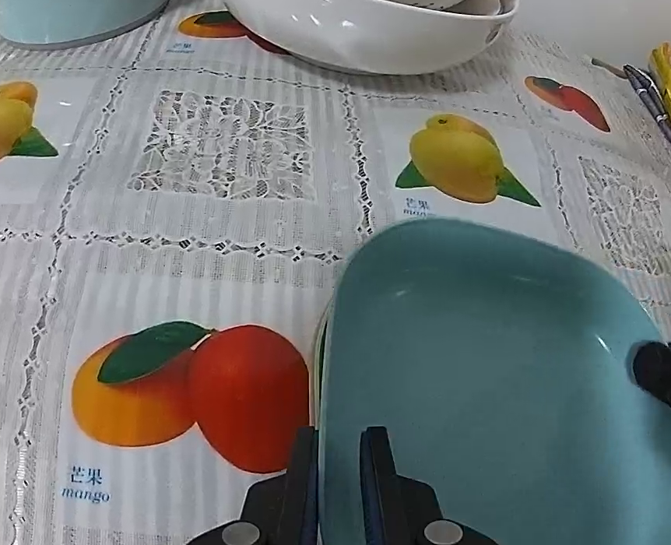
Calculate the distance from the spot at (491, 492) to the desk near (223, 167). I need it in cm.
17.1 cm.
Can you tell how far the blue plate near (495, 402) is from the camera, in cm?
15.5 cm.
For this photo, is the desk near (223, 167) or the spot at (323, 69) closer to the camera?
The desk near (223, 167).
Compare the spot at (430, 501) with the spot at (281, 191): which one is closer to the camera?
The spot at (430, 501).
